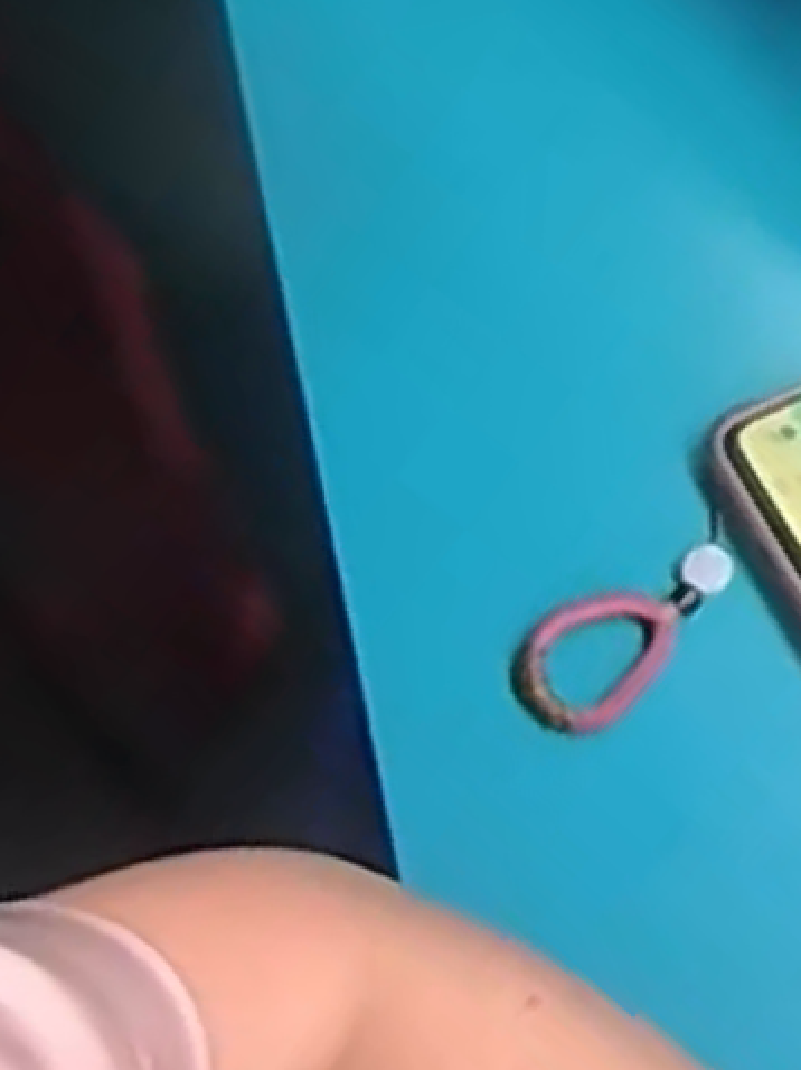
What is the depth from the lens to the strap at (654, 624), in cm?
42.8
